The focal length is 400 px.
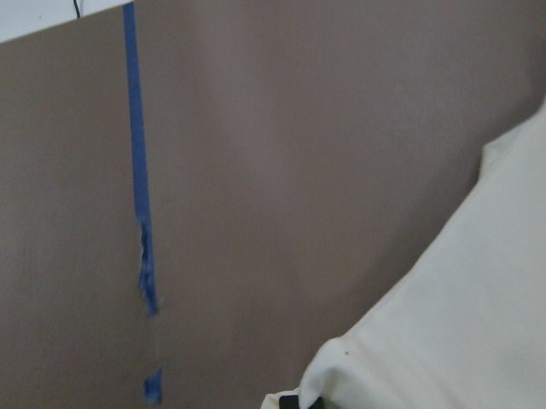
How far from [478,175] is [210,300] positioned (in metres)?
0.17

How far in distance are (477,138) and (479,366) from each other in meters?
0.13

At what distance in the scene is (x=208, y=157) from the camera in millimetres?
264

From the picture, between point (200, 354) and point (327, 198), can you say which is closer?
point (200, 354)

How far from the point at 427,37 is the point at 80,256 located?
27.4cm

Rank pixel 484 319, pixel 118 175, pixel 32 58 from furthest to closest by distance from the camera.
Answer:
pixel 32 58
pixel 118 175
pixel 484 319

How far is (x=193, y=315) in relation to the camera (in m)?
0.22

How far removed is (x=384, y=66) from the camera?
0.27 meters

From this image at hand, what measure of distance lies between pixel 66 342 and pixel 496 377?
0.749ft

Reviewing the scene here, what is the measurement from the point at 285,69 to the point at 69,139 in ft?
0.54

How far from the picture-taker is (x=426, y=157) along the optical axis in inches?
9.41

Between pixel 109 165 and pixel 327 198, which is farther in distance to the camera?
pixel 109 165

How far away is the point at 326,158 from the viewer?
0.25 m

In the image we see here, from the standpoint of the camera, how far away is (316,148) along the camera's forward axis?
25.4cm

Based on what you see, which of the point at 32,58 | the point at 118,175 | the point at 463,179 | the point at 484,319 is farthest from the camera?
the point at 32,58

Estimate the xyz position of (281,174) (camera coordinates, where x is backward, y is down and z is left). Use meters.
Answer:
(-0.250, -0.021, -0.005)

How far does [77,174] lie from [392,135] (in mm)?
214

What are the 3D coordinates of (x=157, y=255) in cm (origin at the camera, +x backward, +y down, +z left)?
(-24.1, 2.9, 7.1)

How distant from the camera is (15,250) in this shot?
0.850 feet

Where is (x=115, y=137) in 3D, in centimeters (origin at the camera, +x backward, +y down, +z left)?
(-28.3, -4.9, 11.3)

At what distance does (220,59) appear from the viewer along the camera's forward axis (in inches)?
11.69

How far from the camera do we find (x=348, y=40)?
285mm

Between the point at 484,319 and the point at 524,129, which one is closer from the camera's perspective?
the point at 484,319
